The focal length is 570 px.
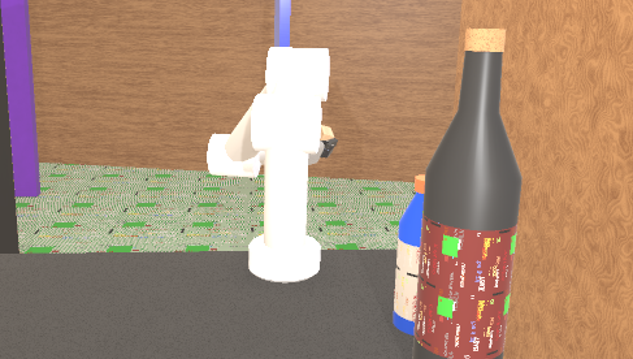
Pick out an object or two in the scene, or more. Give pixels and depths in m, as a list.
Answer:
- bottle (468,239): 0.445 m

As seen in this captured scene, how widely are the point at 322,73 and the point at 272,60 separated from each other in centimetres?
6.8

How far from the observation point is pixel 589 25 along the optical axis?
1.567ft

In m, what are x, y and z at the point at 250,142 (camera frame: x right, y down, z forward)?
(-0.101, -0.057, 0.868)

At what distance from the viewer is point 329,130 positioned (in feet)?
3.828

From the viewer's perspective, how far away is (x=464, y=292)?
17.94 inches

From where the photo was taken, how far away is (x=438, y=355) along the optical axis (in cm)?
47.7

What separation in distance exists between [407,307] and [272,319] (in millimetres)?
141

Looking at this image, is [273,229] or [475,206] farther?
[273,229]

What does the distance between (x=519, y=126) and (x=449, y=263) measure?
0.719ft

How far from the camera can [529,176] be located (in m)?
0.582

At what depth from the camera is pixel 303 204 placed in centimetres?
70.4

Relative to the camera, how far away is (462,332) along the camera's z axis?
0.464 meters

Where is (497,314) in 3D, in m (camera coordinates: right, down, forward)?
(0.144, 0.107, 0.465)

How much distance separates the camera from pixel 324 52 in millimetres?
732

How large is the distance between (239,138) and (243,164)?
0.061 m
